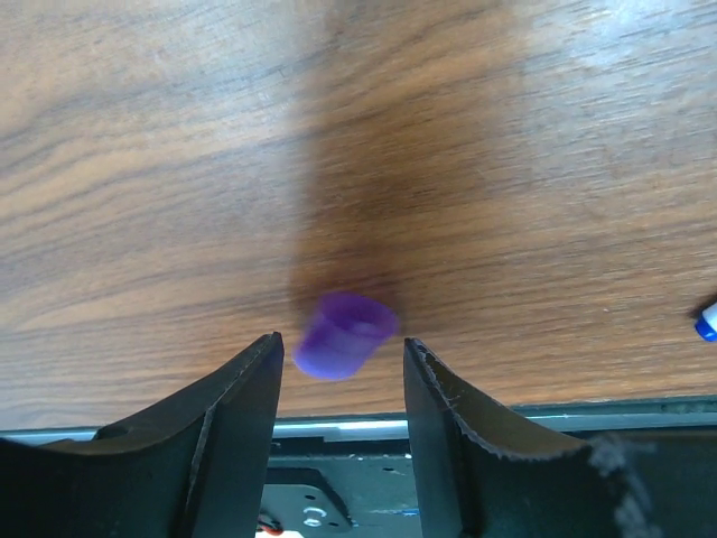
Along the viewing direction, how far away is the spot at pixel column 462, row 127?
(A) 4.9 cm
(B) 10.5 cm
(B) 10.5 cm
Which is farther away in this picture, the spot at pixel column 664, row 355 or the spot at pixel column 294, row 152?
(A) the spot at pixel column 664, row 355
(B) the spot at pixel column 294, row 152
(A) the spot at pixel column 664, row 355
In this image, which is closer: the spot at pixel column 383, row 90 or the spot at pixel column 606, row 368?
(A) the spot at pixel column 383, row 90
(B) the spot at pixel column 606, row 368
(A) the spot at pixel column 383, row 90
